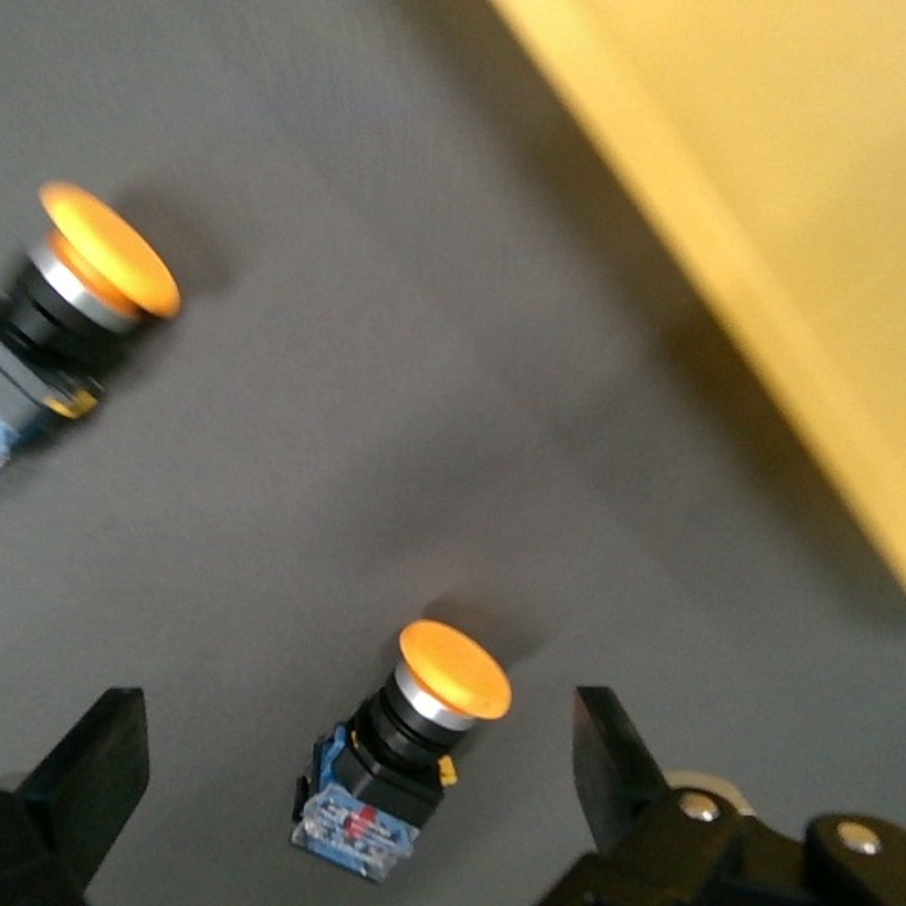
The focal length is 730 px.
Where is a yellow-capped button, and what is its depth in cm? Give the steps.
Position in the image: (450, 665)
Edge pixels: (403, 630), (507, 709)
Size in the image = √((507 - 403)² + (709 - 630)²) = 131 px
Physical size ≈ 3.7 cm
Depth = focal length · physical size / size in the image = 730 · 3.7 / 131 = 20.6 cm
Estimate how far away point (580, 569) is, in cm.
24.1
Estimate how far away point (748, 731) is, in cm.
26.0
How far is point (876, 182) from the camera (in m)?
0.22
